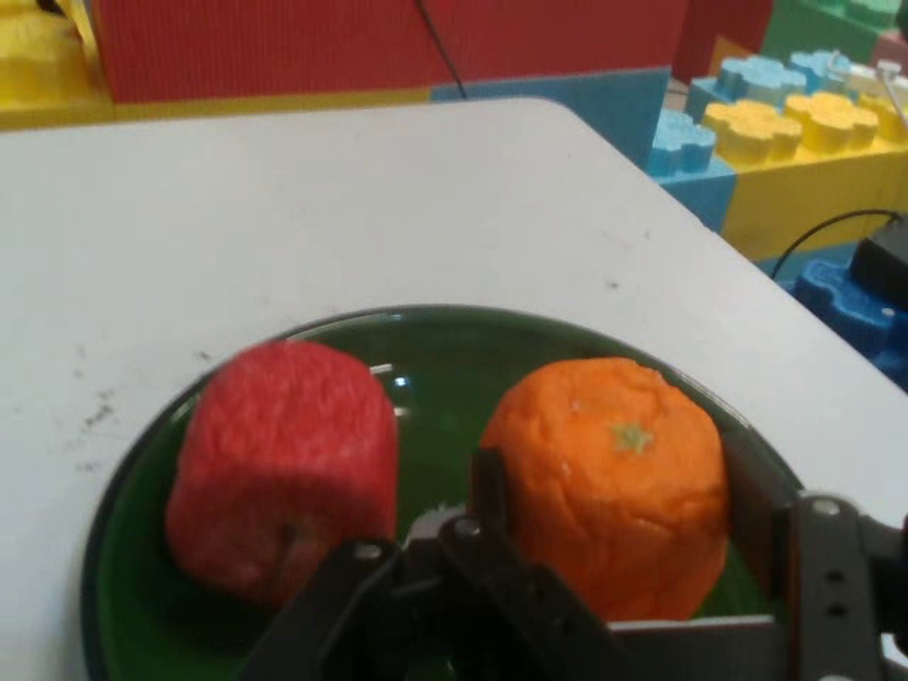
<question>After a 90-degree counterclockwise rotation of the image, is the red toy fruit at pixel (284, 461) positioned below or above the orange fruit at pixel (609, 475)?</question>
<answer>below</answer>
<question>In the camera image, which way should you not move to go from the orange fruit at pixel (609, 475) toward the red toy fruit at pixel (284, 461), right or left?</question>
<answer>right</answer>
